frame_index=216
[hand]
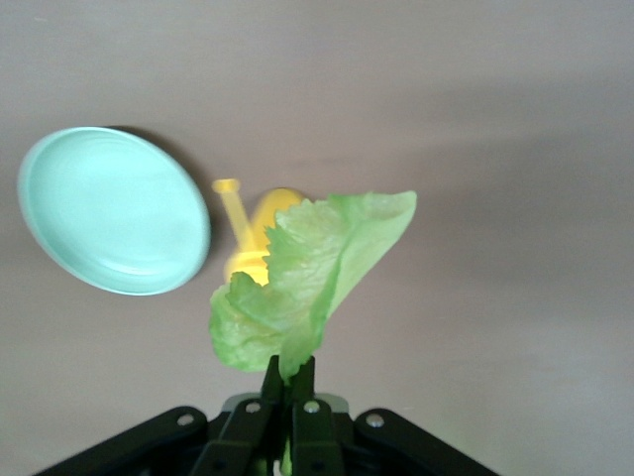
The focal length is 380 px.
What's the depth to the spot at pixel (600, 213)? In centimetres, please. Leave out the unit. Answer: 40.5
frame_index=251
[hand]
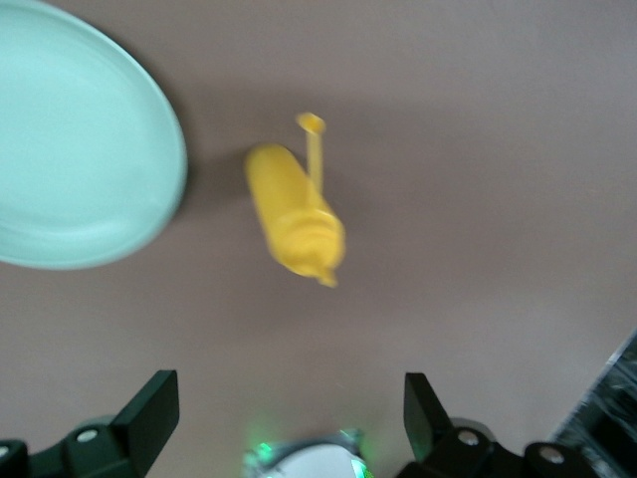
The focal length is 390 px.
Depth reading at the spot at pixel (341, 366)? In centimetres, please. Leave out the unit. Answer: 55.2
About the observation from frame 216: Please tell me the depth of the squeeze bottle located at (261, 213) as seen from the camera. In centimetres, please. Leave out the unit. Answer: 36.4
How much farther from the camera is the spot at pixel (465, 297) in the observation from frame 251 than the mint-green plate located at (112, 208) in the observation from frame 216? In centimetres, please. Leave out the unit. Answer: 12.9
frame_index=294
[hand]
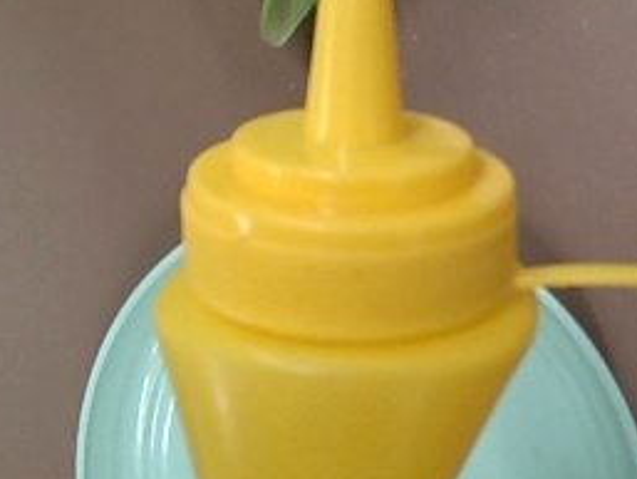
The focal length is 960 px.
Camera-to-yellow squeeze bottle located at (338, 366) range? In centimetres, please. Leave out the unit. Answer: 9.7
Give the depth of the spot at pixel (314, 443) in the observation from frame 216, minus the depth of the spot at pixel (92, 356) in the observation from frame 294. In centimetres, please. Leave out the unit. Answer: -28.0
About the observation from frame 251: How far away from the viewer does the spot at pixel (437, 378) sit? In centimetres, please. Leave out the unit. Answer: 64.5
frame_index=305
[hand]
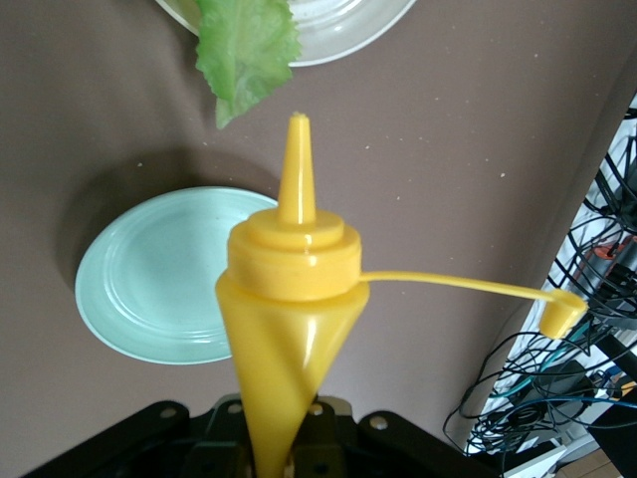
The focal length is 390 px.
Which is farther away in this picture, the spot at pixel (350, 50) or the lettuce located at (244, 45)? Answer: spot at pixel (350, 50)
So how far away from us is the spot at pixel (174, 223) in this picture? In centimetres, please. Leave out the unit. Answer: 30.1
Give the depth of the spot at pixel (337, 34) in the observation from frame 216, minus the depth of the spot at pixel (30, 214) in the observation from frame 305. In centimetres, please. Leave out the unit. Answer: 7.5
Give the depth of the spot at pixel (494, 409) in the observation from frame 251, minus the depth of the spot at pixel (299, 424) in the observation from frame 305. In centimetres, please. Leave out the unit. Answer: 65.9
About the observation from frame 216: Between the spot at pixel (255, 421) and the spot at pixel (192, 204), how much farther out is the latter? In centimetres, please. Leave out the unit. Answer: 30.3
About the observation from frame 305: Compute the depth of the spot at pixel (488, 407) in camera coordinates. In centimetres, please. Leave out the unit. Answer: 76.6
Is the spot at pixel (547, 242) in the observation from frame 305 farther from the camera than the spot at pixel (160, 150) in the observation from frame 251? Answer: yes
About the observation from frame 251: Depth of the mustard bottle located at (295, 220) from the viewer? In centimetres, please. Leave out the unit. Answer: 24.3
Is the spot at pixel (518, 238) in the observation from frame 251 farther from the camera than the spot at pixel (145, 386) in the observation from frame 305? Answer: yes
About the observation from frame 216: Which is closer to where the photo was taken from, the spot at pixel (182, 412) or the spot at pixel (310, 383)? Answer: spot at pixel (182, 412)
